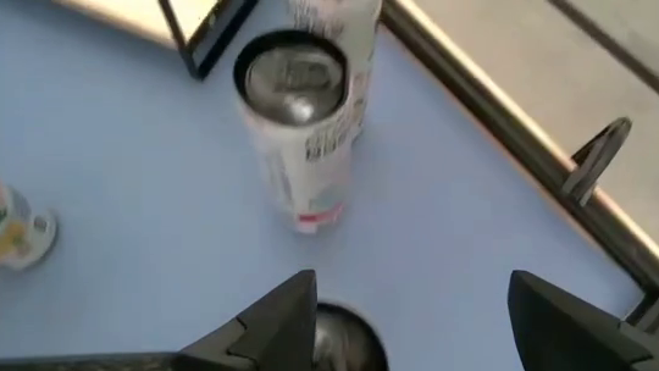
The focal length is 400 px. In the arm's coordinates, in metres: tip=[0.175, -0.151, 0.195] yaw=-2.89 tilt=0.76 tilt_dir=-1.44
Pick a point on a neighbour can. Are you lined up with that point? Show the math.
Neighbour can: pixel (18, 226)
Going straight down, the gripper lands at: (365, 347)
Offset right in the image ≈ -0.231 m
Offset up in the image ≈ 0.070 m
Image right, in the arm's axes = (cos(yaw), sin(yaw)) = (cos(-2.89), sin(-2.89)) = (-0.969, -0.249)
Image up, in the arm's axes = (-sin(yaw), cos(yaw)) = (0.249, -0.969)
Move = offset right × image right + offset up × image up = -0.231 × (-0.969, -0.249) + 0.070 × (0.249, -0.969) = (0.241, -0.010) m
New position = tip + move = (0.175, -0.151) + (0.241, -0.010) = (0.416, -0.161) m
Length of the move = √(0.241² + (-0.010)²) = 0.241 m
Lined up (within 0.02 m)? 0.241 ≥ 0.02, so no
